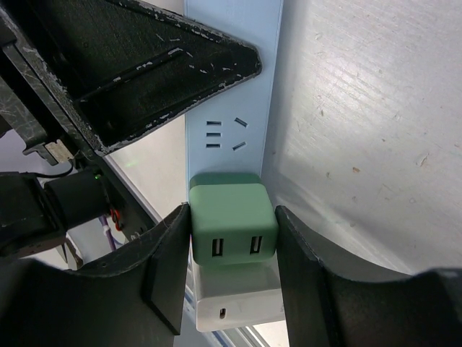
the green two-port charger near x=234, y=223 width estimate (m) = 0.039
